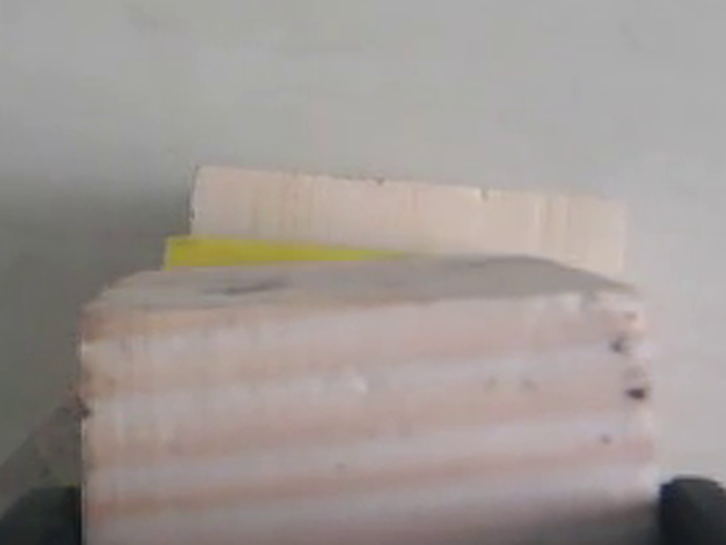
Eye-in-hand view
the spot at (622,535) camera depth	0.110 metres.
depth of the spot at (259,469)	0.107 metres.
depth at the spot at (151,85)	0.329 metres.
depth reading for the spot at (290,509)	0.107 metres.
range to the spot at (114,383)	0.106 metres.
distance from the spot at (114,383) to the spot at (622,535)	0.044 metres.
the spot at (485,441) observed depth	0.108 metres.
